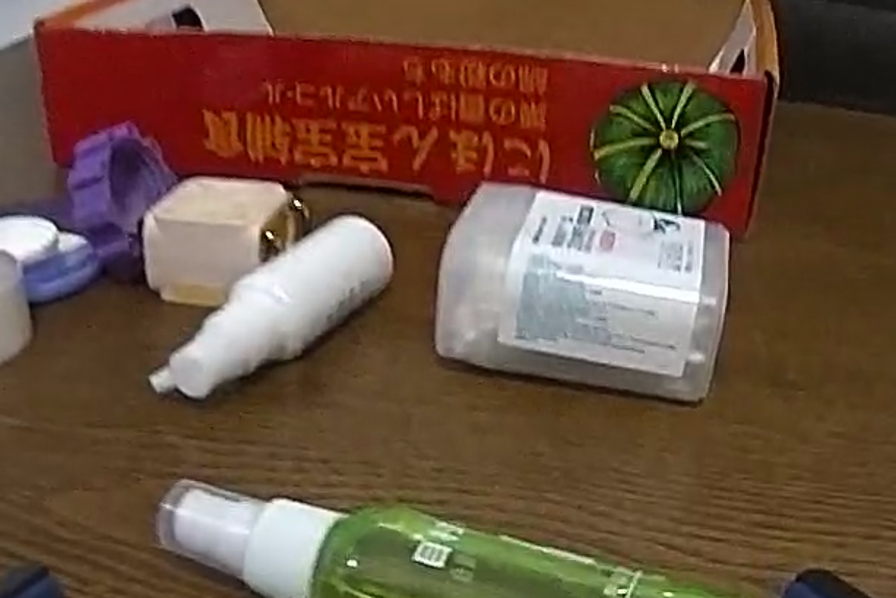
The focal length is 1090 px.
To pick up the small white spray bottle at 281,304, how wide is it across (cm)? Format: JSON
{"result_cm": 2.9}

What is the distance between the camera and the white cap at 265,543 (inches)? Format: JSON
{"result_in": 9.1}

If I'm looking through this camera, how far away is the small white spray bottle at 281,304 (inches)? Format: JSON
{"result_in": 13.0}

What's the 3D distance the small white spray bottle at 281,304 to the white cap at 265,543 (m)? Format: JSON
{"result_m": 0.114}

